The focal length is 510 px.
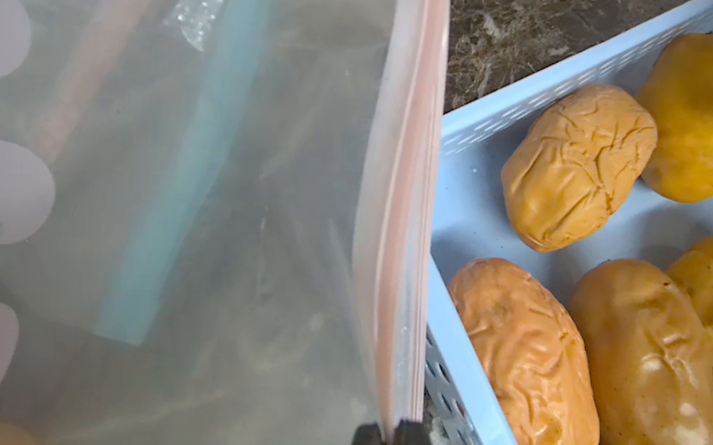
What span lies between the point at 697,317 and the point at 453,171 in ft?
0.410

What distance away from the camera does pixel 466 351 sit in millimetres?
164

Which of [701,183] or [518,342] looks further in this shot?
[701,183]

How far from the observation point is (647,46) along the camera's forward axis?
0.234 metres

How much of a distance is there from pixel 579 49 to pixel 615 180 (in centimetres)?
11.0

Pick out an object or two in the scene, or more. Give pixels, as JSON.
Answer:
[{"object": "clear dotted zipper bag", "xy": [58, 101]}]

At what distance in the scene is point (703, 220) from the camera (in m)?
0.303

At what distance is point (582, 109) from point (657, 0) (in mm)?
164

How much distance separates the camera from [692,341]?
0.214 metres

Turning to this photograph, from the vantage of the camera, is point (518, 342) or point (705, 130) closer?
point (518, 342)

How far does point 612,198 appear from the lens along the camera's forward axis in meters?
0.228

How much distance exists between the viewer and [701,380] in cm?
21.2

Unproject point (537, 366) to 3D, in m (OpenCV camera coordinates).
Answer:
(0.071, 0.051, 0.202)

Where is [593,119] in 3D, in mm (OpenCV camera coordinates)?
(112, -46, 230)

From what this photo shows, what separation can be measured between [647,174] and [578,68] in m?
0.111

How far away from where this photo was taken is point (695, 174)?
0.846ft

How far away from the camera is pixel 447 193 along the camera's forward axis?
0.853 ft
